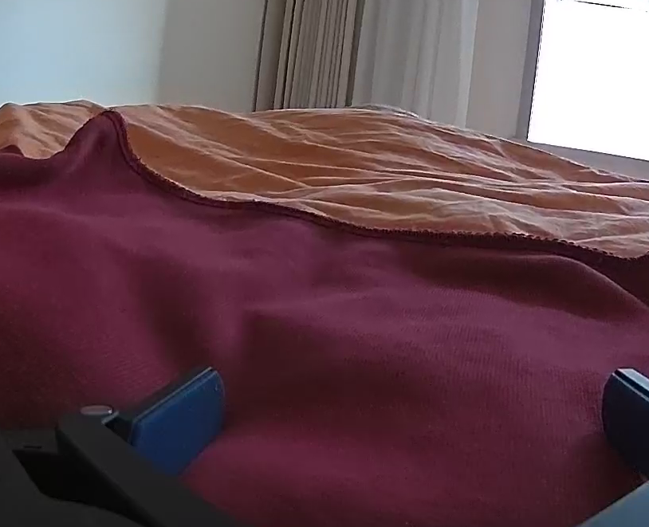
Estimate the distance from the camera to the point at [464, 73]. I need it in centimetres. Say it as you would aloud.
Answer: two hundred fifty-six centimetres
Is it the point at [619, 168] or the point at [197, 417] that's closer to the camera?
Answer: the point at [197, 417]
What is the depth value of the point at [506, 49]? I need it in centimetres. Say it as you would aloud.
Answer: two hundred fifty-four centimetres
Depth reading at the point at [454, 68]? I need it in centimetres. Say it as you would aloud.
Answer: two hundred fifty-seven centimetres
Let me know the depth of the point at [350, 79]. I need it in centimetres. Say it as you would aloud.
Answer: two hundred eighty centimetres
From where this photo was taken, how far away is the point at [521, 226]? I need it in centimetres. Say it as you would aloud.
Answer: forty centimetres
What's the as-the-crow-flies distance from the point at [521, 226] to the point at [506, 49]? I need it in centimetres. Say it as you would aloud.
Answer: two hundred forty-six centimetres
